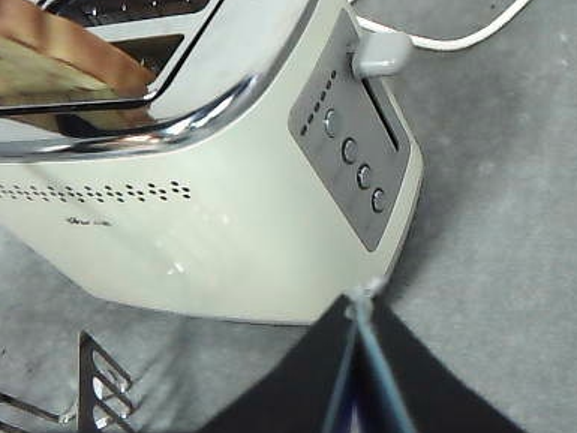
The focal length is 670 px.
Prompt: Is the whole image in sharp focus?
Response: No, the gripper at the bottom is blurry, while the toaster is fairly clear.

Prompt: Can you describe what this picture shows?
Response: A cream toaster with a slice of bread sticking out of its slot stands on a grey surface, with a metal rack at the lower left and dark gripper fingers at the bottom.

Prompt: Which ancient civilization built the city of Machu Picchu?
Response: The Inca

Prompt: checking depth order, the point at <513, 27> or the lever located at <384, 53> nearer the camera?
Response: The lever located at <384, 53>

